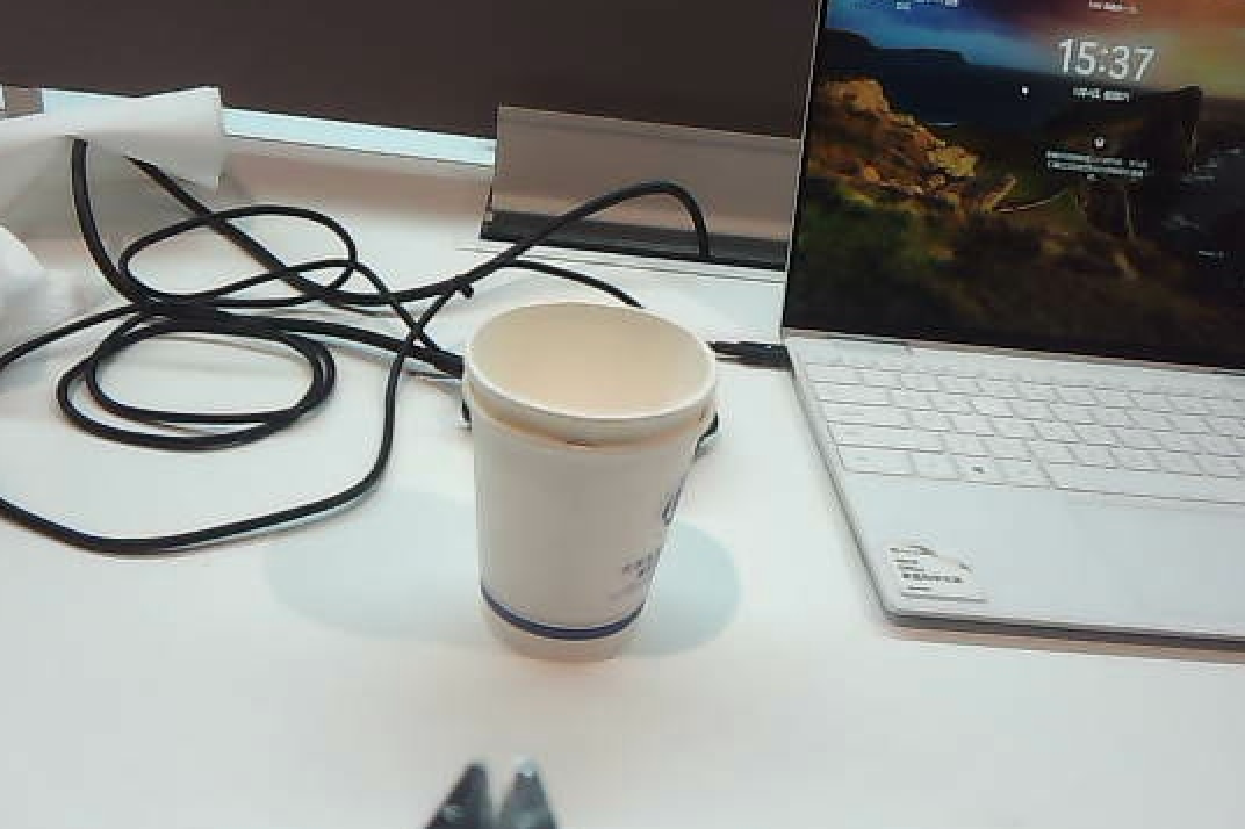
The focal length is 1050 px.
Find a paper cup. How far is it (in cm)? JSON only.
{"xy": [586, 477], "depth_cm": 28.4}
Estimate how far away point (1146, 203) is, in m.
0.54
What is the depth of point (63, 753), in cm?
27.8
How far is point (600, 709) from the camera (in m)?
0.31
